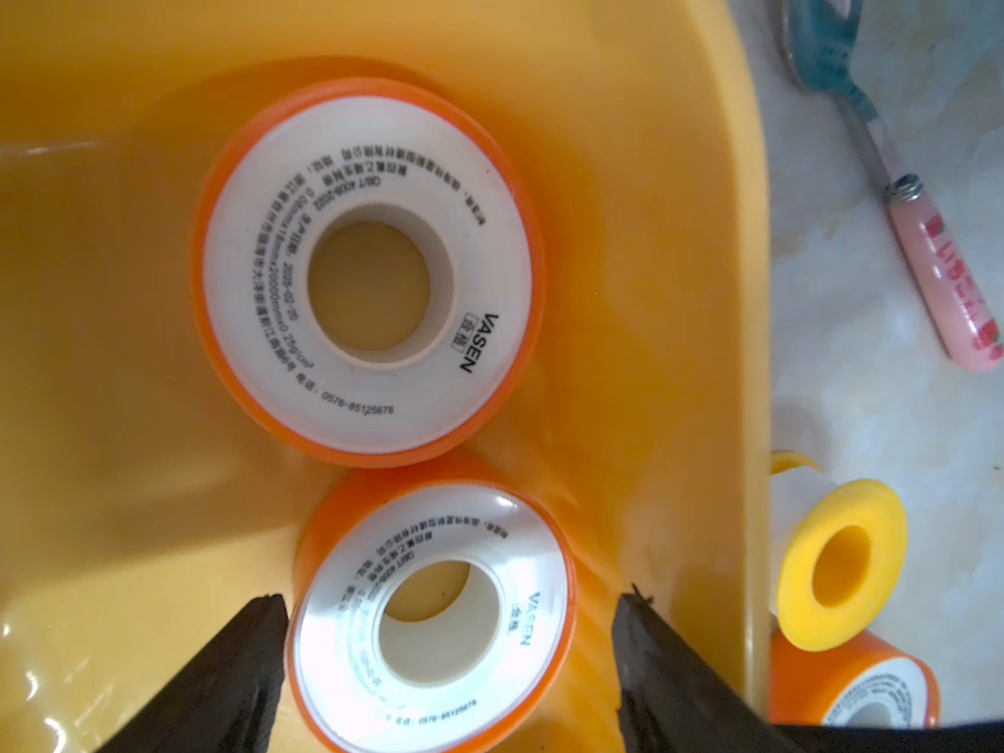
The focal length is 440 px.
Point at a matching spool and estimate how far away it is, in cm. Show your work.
Pixel: (838, 528)
Opposite edges: (838, 645), (839, 485)
Size in the image = sqrt((839 - 838)^2 + (645 - 485)^2) = 160 px
True size ≈ 5.6 cm
Distance from the camera = focal length * true size / size in the image = 440 * 5.6 / 160 = 15.4 cm
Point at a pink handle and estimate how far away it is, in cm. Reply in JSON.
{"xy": [916, 229], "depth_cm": 15.1}
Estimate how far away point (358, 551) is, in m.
0.10
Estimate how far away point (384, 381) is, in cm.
9.3
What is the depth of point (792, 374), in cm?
14.9
